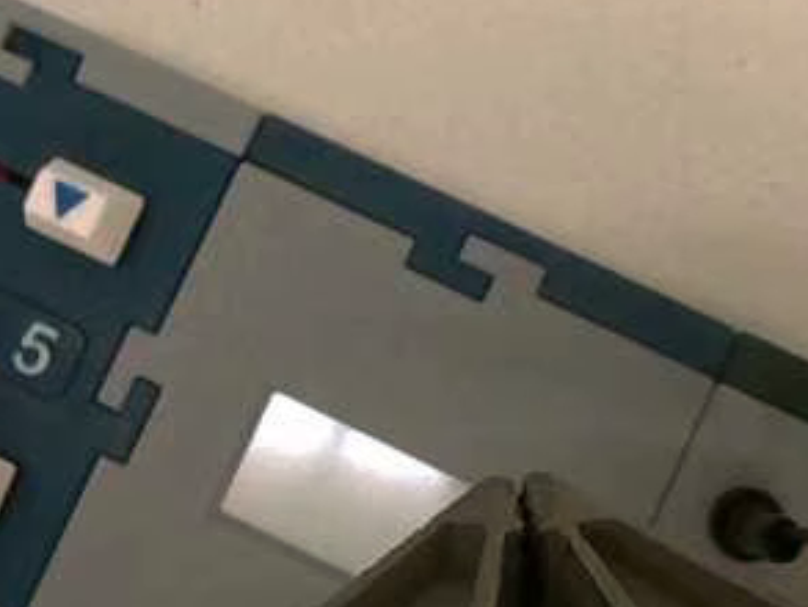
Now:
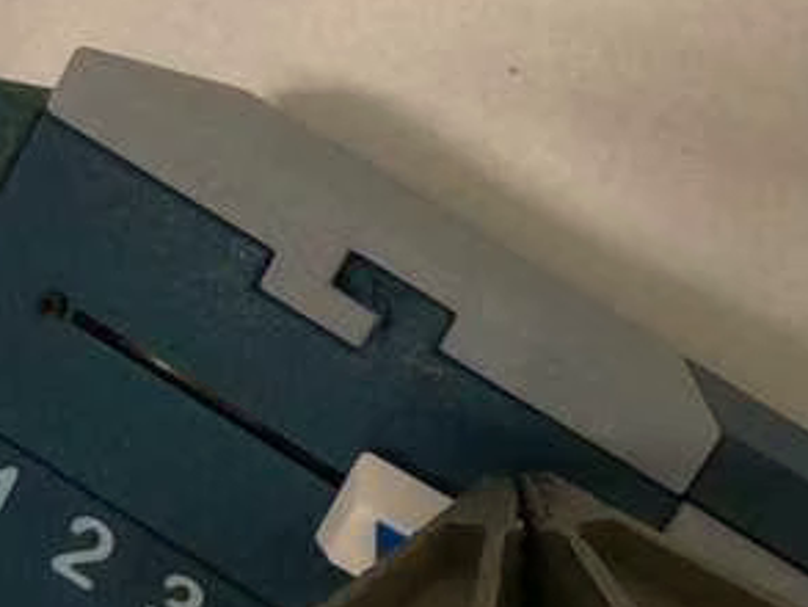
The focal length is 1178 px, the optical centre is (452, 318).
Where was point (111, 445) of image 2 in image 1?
out of view
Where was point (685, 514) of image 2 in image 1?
[246, 172]
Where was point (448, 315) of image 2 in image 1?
[77, 58]
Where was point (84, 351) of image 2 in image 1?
out of view
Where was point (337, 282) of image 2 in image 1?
[4, 46]
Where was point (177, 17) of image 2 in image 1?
out of view
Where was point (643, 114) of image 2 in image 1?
[293, 24]
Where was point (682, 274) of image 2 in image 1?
[332, 136]
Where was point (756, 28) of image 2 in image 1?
out of view
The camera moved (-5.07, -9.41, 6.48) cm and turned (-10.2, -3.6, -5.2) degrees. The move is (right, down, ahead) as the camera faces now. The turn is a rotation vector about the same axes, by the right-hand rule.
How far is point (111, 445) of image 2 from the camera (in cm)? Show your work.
Same point in image 1: out of view, so can't triangulate
Estimated depth: about 15.7 cm
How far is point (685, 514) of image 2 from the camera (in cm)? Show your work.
Same point in image 1: (246, 172)
Lens distortion: small
Without the rotation = (246, 172) rotated by (10.2, 3.6, 5.2) degrees = (339, -61)
Disparity in y = -61 - 514 = -575 px
Pixels from centre = -61 - 318 = -379 px
Depth = (focal length * move down - pixels from centre * move ahead) / disparity = (1178 * (-9.41) - (-379) * 6.48) / (-575) = (-11084.98 - (-2455.92)) / (-575) = -8629.06 / (-575) = 15.0 cm
